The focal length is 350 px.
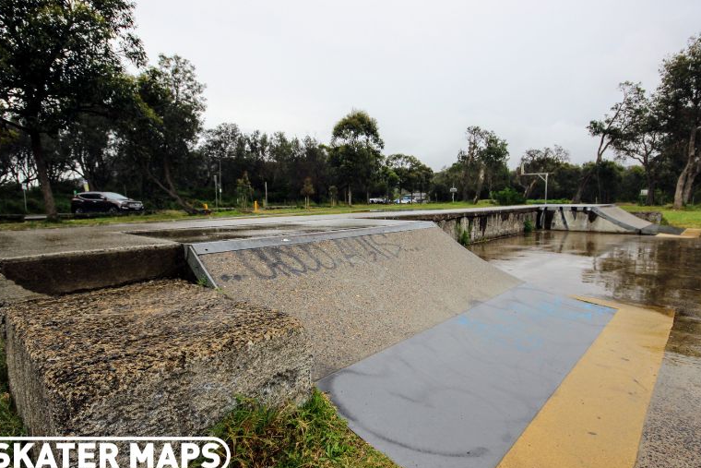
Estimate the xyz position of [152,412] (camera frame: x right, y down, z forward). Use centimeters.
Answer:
(-80, 72, 142)

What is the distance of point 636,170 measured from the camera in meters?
60.6

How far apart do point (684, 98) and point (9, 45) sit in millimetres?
44547

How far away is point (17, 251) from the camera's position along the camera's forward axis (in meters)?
2.84

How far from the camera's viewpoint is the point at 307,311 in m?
3.17

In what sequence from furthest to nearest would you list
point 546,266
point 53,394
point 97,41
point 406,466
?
point 97,41
point 546,266
point 406,466
point 53,394

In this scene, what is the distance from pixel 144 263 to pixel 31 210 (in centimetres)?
3283

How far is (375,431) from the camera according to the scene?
211 centimetres

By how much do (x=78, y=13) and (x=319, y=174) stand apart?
96.7 ft

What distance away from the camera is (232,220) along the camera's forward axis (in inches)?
351

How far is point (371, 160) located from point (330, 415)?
38916 millimetres

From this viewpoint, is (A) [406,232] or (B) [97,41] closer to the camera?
(A) [406,232]

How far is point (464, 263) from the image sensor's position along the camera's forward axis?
578cm

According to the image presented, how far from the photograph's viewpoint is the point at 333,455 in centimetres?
182

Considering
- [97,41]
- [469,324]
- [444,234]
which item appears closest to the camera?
[469,324]

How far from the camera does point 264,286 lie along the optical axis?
3239 mm

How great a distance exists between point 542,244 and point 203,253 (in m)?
12.1

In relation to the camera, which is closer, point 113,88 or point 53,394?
point 53,394

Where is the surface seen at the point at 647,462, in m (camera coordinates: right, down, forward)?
(1.67, 1.29, 1.94)

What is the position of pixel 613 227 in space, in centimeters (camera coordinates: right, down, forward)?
(1201, -29, 1578)

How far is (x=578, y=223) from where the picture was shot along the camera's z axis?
1679cm

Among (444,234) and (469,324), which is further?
(444,234)

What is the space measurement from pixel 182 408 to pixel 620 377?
11.0 feet
